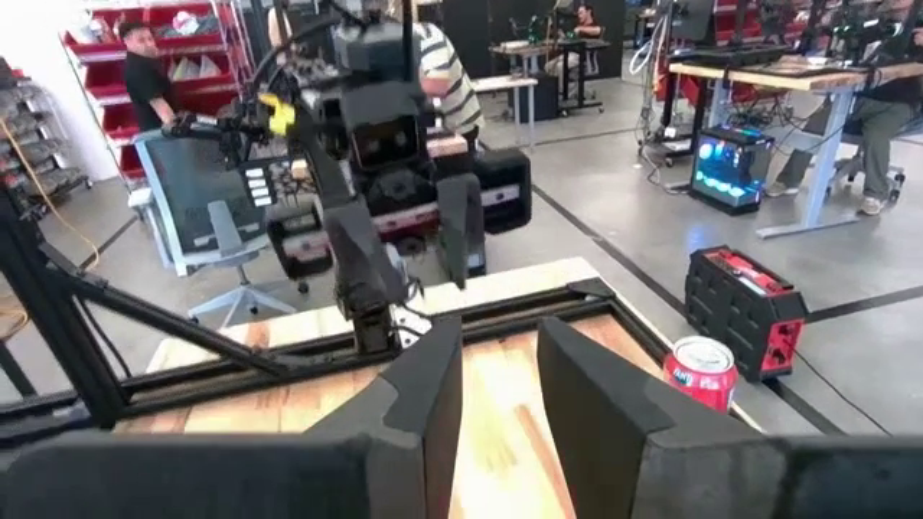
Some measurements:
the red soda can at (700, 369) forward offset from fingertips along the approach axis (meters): 0.281
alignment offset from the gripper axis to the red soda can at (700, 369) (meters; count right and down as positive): 0.218, 0.201
